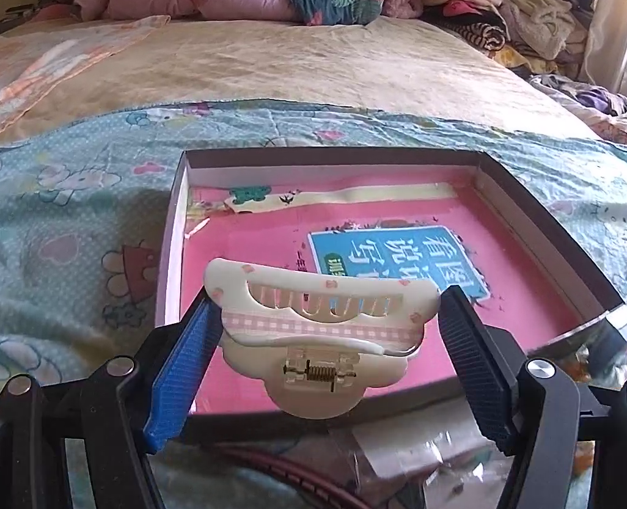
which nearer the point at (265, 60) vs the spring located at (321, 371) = The spring located at (321, 371).
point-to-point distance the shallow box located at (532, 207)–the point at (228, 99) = 396 millimetres.
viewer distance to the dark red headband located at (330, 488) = 137 millimetres.
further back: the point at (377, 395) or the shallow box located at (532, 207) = The shallow box located at (532, 207).
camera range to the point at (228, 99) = 467 millimetres.
